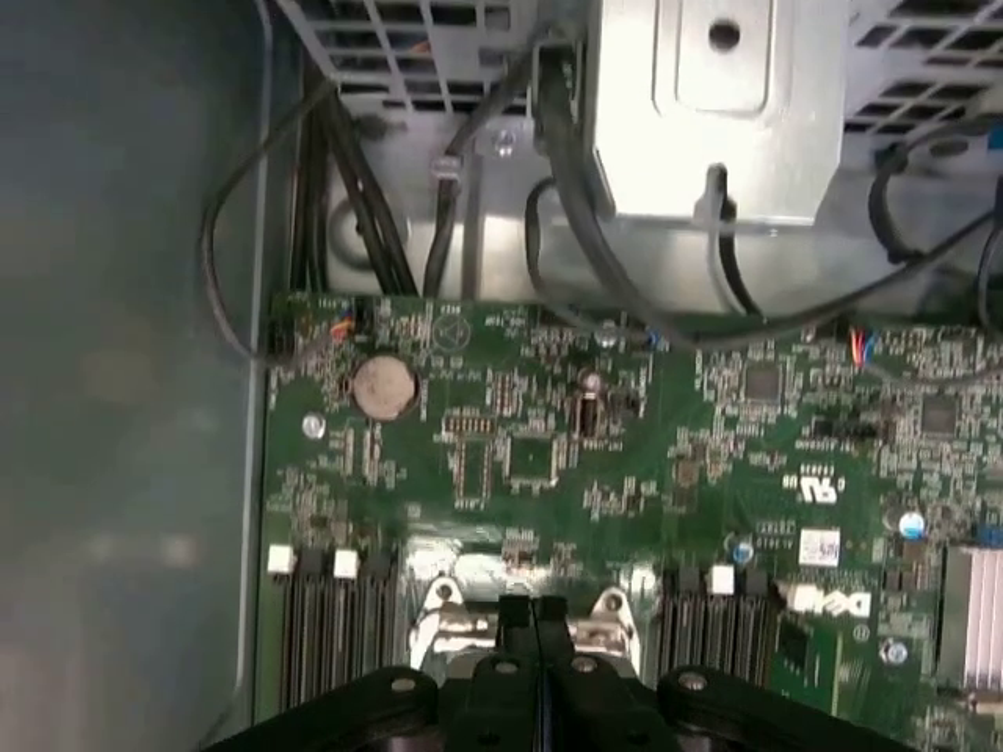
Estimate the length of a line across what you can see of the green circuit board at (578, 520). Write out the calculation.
Real span ~ 23.2 cm
Edges: (264, 505), (970, 539)
Apparent span = sqrt((970 - 264)**2 + (539 - 505)**2) = 707 px
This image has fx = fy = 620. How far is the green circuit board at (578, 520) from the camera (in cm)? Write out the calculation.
Distance = focal length * real span / apparent span = 620 * 23.2 / 707 = 20.3 cm
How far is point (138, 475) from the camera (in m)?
0.140
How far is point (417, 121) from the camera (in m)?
0.214
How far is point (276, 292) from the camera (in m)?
0.208
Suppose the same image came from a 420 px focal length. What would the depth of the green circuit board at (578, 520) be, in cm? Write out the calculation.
Distance = focal length * real span / apparent span = 420 * 23.2 / 707 = 13.8 cm
